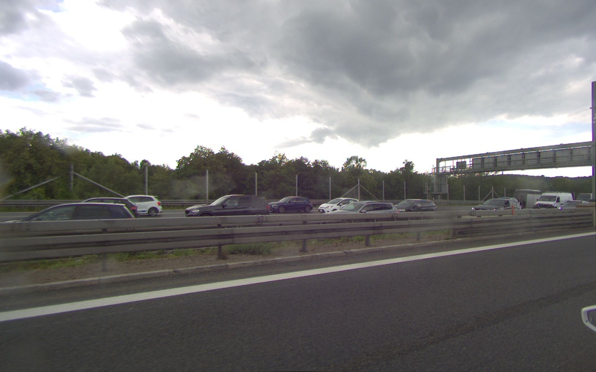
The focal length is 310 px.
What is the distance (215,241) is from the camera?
590 centimetres

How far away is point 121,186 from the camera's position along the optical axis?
134 feet

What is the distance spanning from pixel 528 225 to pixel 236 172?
68598mm

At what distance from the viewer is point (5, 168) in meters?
43.0

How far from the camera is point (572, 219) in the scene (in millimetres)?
14395

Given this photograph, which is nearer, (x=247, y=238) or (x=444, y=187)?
(x=247, y=238)

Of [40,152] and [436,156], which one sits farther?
[436,156]

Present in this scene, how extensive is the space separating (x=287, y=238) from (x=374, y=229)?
250cm

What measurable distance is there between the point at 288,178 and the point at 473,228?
59.6 m

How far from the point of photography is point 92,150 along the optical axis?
60.6 metres

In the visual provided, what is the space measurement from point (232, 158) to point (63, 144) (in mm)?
35160

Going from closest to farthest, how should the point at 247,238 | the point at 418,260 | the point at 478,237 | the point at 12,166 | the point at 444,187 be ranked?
the point at 247,238
the point at 418,260
the point at 478,237
the point at 12,166
the point at 444,187

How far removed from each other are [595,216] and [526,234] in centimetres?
869

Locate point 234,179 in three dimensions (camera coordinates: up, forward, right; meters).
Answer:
(2.06, 76.11, -16.46)

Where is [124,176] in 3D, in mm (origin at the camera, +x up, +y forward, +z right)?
(1544, 41125, -23733)

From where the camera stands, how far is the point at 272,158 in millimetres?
77445

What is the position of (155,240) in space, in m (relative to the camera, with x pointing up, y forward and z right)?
(-0.89, 5.43, -2.58)

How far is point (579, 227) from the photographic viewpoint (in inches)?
536

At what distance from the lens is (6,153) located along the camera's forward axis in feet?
145

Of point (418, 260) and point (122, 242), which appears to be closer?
point (122, 242)

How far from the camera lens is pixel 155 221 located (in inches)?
220

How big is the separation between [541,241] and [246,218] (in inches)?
364

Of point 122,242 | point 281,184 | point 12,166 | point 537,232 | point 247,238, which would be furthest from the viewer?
point 281,184
